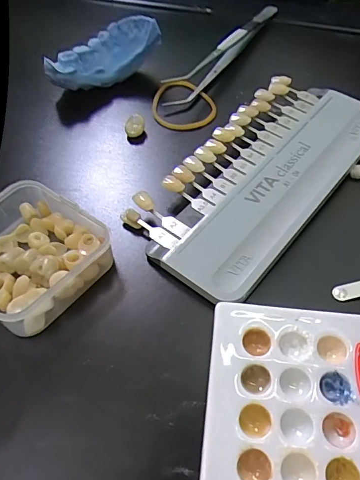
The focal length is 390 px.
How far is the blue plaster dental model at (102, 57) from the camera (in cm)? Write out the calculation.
Edges: (51, 82), (159, 28)
Physical size ≈ 7.3 cm
Size in pixels = sqrt((159 - 51)^2 + (82 - 28)^2) = 121 px
Distance from the camera = focal length * physical size / size in pixels = 390 * 7.3 / 121 = 23.5 cm
